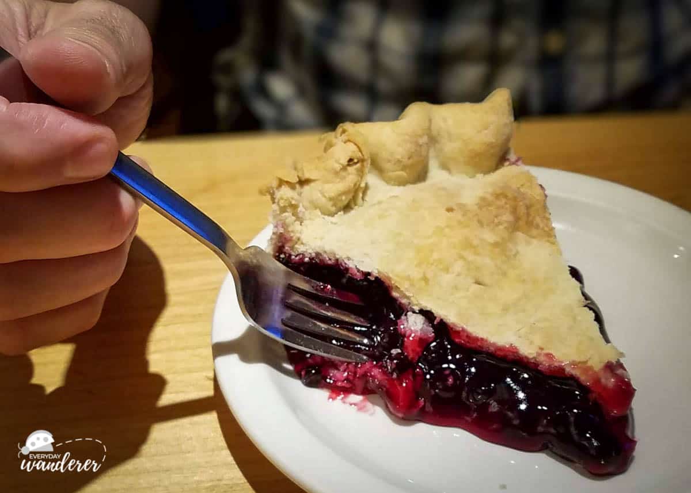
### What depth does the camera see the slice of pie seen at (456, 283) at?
267 millimetres

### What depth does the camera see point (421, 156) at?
302 millimetres

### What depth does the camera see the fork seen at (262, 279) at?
265 millimetres

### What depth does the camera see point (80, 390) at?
277 millimetres

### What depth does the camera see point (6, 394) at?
277 millimetres

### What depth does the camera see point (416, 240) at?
275 millimetres

